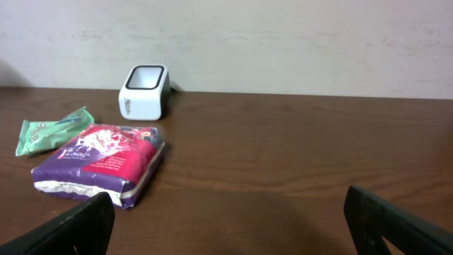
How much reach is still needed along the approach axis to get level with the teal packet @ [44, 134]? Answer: Roughly 0.268 meters ahead of the tips.
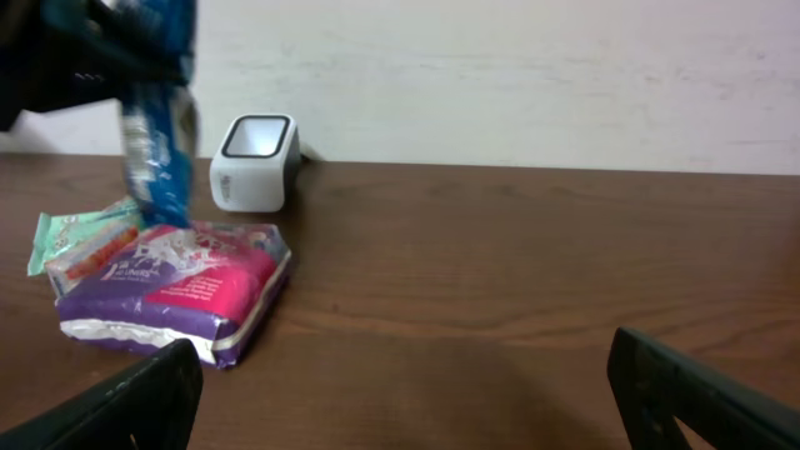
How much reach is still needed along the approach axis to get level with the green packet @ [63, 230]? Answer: Roughly 0.282 meters ahead of the tips.
